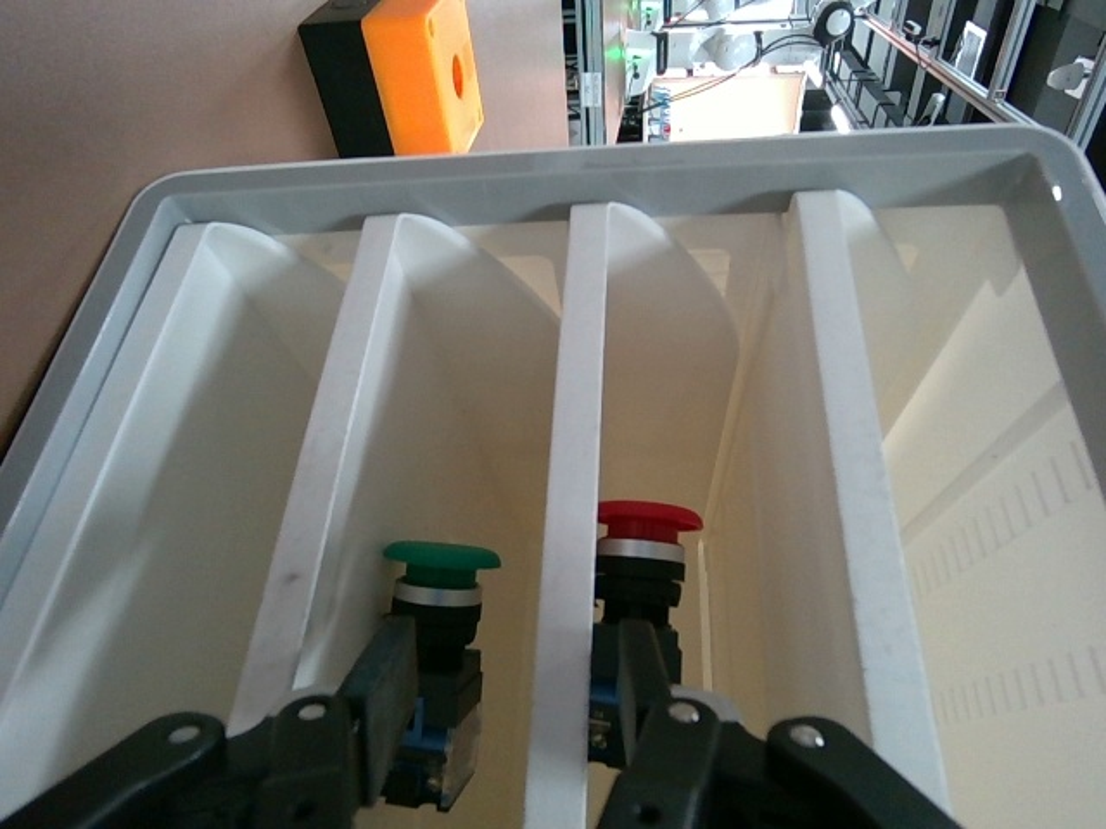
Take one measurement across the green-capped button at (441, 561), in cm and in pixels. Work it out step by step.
Actual span ≈ 1.5 cm
Edges: (439, 588), (443, 543)
Span in the image = √((443 - 439)² + (588 - 543)²) = 45 px
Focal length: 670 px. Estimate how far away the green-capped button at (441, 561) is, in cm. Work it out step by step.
Depth = focal length × actual span / span in the image = 670 × 1.5 / 45 = 22.3 cm
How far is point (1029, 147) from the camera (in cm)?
18.8
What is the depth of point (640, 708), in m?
0.12
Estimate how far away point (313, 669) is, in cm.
15.9
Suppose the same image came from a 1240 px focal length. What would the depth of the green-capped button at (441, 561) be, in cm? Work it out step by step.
Depth = focal length × actual span / span in the image = 1240 × 1.5 / 45 = 41.3 cm
